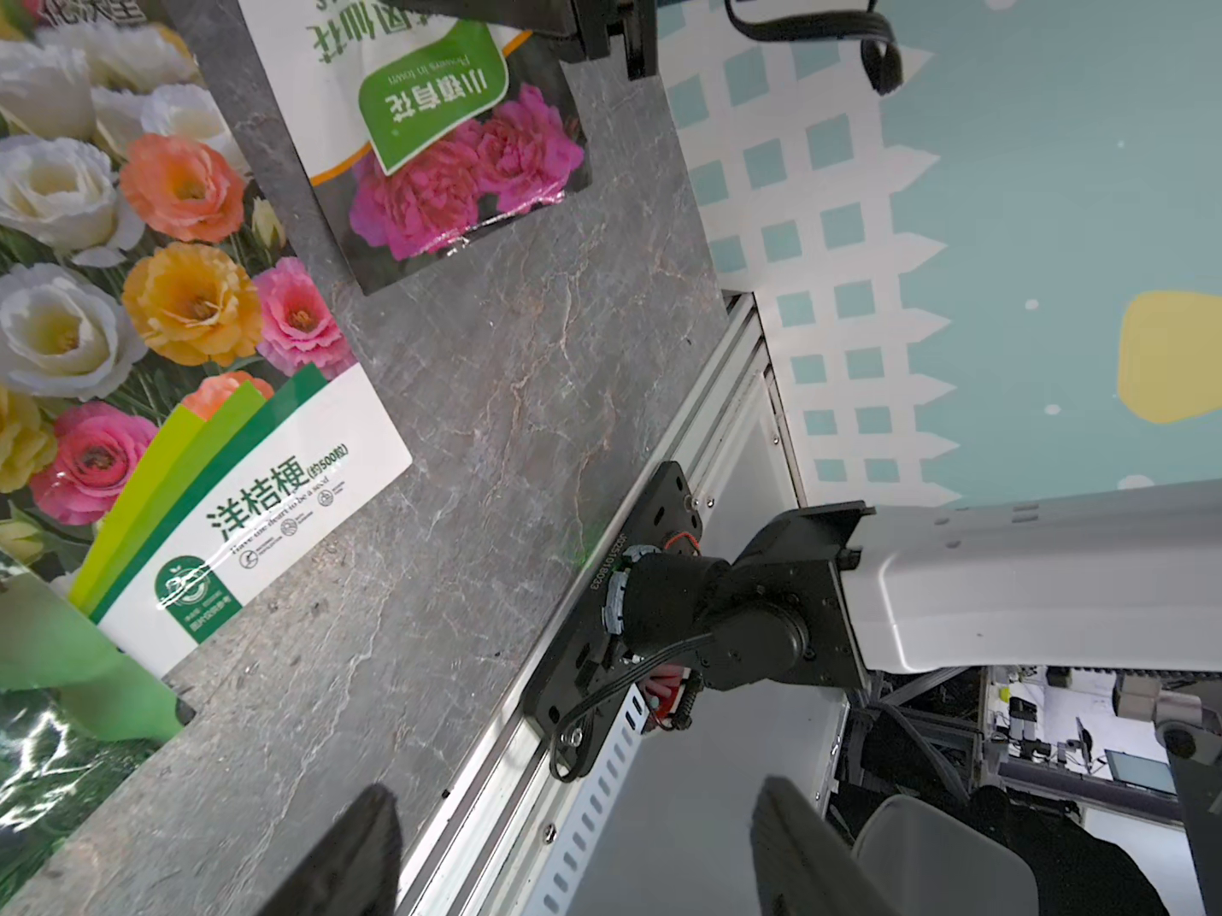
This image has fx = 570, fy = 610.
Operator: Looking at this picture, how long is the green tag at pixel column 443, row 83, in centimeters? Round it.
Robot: Estimated 6 centimetres.
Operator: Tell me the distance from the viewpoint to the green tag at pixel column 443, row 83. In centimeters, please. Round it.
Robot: Around 23 centimetres.
